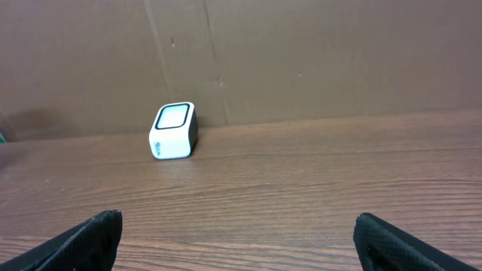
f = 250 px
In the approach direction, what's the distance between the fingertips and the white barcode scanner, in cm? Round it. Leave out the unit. 39
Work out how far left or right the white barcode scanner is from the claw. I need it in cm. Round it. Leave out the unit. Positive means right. -14
